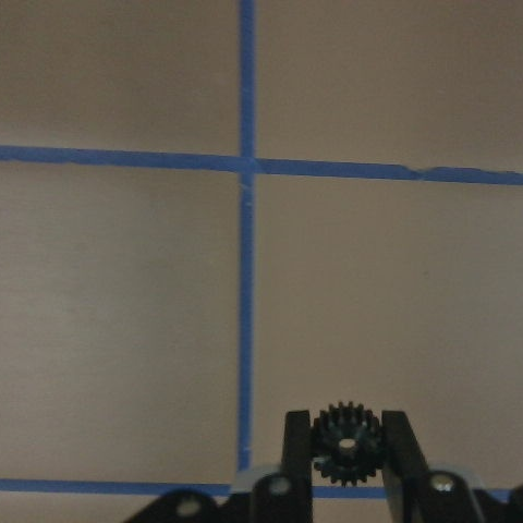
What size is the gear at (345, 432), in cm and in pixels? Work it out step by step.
True size ≈ 2.2 cm
Edge pixels: (343, 404), (351, 483)
Apparent size = √((351 - 343)² + (483 - 404)²) = 79 px
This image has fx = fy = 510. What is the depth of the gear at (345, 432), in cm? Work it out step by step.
Depth = focal length × true size / apparent size = 510 × 2.2 / 79 = 14.2 cm
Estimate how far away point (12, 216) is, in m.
0.338
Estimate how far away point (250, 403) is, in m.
0.367
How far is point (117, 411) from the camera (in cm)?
36.5
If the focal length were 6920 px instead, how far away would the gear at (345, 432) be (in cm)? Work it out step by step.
Depth = focal length × true size / apparent size = 6920 × 2.2 / 79 = 192.7 cm
